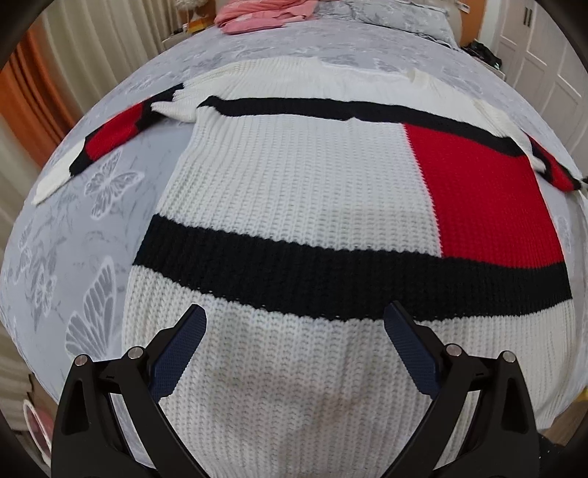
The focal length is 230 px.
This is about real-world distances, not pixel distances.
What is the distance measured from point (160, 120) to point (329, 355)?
33.3 cm

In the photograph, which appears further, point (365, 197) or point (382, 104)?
point (382, 104)

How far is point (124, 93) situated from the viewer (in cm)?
35.7

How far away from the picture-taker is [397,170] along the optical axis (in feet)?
0.559

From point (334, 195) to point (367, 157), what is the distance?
56 millimetres

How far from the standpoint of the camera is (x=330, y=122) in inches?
8.05

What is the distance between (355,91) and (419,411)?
338 millimetres

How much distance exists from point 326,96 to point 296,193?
6.52 inches

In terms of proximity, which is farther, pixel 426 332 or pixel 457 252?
pixel 457 252

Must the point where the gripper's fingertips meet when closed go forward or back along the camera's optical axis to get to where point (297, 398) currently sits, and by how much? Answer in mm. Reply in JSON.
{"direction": "back", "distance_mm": 28}

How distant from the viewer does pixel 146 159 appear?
0.203 m

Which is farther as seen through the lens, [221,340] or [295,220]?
[295,220]

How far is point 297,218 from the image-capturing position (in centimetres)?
15.1

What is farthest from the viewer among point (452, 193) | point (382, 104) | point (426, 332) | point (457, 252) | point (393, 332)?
point (382, 104)

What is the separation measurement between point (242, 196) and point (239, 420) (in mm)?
150

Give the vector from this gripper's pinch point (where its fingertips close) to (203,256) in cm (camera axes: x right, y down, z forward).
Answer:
(-5.9, -2.3, 0.9)

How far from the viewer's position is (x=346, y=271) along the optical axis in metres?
0.133

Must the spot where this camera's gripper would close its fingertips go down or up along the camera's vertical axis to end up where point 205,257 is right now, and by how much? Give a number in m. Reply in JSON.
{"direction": "up", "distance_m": 0.023}

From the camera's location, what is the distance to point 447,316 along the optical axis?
113 mm

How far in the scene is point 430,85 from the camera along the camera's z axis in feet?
0.874

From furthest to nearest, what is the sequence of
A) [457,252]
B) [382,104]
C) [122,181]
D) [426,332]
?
[382,104] > [122,181] > [457,252] > [426,332]

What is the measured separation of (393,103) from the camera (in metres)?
0.228

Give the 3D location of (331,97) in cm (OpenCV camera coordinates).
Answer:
(4.6, -17.1, 23.4)

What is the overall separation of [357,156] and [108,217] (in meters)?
0.244

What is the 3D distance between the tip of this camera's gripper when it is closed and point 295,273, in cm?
1.4

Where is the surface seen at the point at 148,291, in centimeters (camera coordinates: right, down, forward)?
(-9.5, 3.4, 12.4)

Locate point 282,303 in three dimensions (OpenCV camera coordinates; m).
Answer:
(-0.007, 0.037, 0.125)
